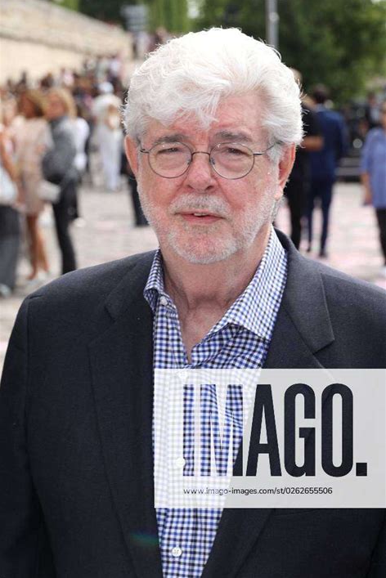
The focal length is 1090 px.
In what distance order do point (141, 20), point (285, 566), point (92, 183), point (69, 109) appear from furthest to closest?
point (141, 20) > point (92, 183) > point (69, 109) > point (285, 566)

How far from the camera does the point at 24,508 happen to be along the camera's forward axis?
2330mm

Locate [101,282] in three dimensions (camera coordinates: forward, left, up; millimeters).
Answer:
(2434, 204, 15)

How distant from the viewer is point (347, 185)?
25.9 meters

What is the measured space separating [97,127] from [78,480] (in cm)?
2002

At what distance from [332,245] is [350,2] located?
28.4m

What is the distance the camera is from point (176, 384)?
2268mm

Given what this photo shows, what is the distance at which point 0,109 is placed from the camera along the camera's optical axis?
1034 cm

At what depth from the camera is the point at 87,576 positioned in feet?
7.29

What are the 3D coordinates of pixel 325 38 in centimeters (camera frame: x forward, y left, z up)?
(3797, -461, 874)

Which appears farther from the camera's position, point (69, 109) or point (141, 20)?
point (141, 20)

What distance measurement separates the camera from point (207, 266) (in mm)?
2299

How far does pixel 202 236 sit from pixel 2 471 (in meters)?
0.67

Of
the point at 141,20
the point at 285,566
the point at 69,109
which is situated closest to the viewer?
the point at 285,566

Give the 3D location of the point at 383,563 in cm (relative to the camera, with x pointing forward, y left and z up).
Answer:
(219, -38, -55)

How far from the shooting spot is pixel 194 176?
2193mm

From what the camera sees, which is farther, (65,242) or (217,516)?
(65,242)

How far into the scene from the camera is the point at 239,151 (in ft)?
7.23

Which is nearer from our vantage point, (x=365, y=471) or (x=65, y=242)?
(x=365, y=471)

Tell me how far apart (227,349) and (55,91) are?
8.57 m

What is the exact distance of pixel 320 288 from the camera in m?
2.35

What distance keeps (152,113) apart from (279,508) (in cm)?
84

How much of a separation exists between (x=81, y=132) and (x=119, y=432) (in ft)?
49.3
